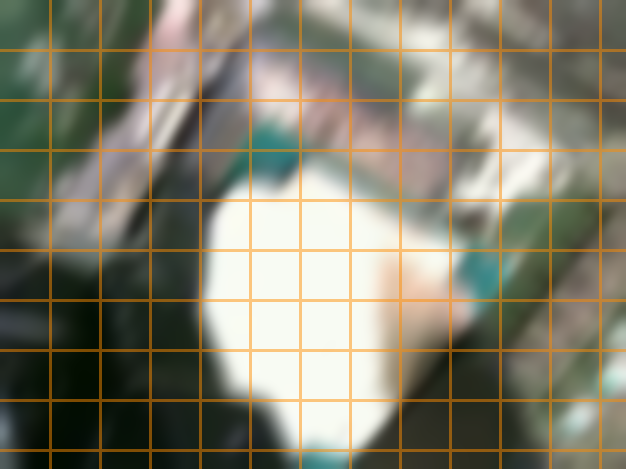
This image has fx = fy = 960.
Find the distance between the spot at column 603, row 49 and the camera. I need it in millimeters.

Approximately 213 millimetres.

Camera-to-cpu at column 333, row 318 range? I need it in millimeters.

Approximately 143 millimetres.

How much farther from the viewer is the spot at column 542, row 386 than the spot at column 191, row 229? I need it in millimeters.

Approximately 122 millimetres.

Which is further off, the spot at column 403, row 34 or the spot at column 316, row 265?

The spot at column 403, row 34.

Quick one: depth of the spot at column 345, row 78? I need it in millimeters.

Approximately 211 millimetres.

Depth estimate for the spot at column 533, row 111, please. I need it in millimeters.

Approximately 219 millimetres.

